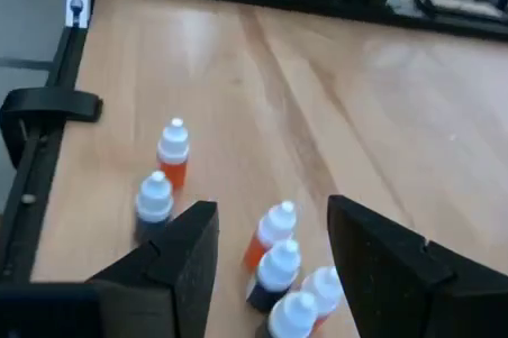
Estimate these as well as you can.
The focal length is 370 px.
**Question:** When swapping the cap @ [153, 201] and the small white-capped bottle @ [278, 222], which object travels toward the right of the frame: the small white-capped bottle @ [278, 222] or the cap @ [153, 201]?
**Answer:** the cap

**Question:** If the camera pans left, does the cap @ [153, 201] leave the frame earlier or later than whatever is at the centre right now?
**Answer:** later

